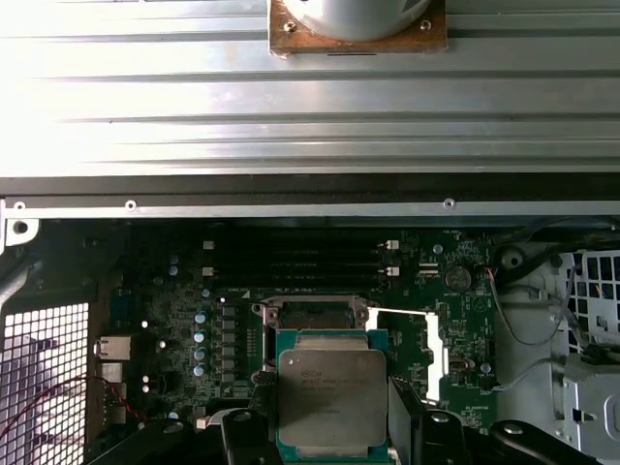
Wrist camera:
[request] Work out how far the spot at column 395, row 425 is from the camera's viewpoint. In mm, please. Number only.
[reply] 132
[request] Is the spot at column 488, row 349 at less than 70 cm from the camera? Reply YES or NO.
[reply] YES
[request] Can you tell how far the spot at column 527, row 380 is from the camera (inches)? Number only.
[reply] 12.4
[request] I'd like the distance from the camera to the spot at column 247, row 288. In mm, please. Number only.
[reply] 310
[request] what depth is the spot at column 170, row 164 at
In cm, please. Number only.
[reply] 34.1
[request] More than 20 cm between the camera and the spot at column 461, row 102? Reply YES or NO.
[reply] YES
